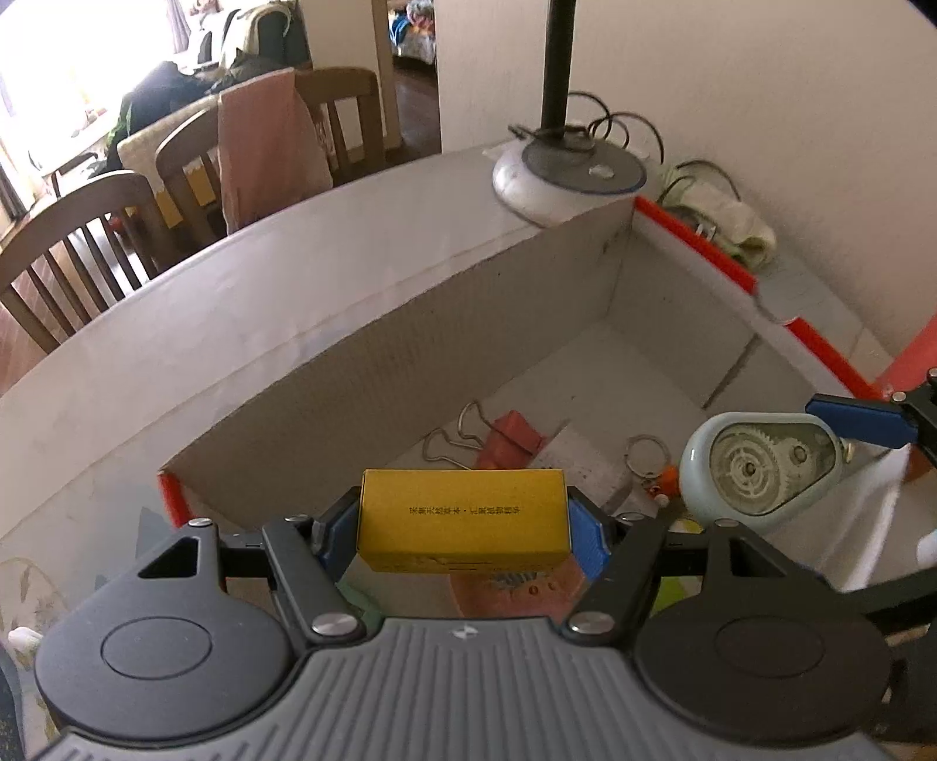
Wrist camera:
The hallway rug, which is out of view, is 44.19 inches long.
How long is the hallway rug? 44.19 inches
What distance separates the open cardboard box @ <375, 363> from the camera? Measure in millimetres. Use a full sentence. By my estimate, the open cardboard box @ <375, 363> is 186 mm from the camera.
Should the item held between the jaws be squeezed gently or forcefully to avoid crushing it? Gently
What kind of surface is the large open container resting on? It is resting on a light-coloured table.
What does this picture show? A gripper holds a small yellow box above an open box of assorted small items on a table, with wooden chairs in the background.
